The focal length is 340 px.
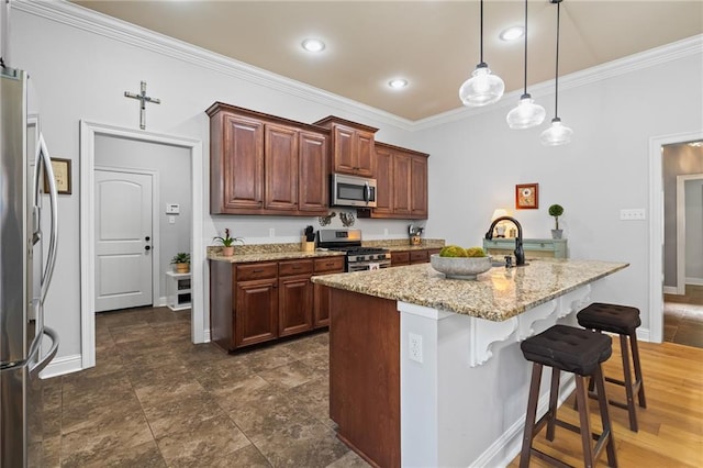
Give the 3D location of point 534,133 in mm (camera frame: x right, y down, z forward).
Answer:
(2314, -1272, 4262)

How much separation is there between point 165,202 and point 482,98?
16.2ft

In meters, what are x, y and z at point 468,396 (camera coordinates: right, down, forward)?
(0.52, 0.72, 1.50)

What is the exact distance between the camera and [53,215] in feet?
4.37

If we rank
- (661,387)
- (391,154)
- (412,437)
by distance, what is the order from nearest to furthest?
1. (412,437)
2. (661,387)
3. (391,154)

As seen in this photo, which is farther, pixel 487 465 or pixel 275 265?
pixel 275 265

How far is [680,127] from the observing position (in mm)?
3287

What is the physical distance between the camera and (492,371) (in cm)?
165

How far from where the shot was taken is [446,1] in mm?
2611

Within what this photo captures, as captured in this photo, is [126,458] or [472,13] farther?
[472,13]

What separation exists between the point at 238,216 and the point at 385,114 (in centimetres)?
286

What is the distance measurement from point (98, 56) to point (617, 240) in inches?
210

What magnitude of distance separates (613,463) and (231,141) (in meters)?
3.59

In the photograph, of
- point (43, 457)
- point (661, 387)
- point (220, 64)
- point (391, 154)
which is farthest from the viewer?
point (391, 154)

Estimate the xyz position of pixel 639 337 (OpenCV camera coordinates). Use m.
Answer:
(3.01, 1.08, 3.51)

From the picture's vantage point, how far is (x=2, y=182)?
1060mm

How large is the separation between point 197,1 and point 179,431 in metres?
3.02

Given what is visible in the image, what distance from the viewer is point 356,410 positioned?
170 centimetres

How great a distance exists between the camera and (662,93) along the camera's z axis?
338 centimetres

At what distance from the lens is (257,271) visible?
3201mm

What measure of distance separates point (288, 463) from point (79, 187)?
2.69 m

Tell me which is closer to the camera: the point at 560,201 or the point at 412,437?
the point at 412,437

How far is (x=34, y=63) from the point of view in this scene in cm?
258
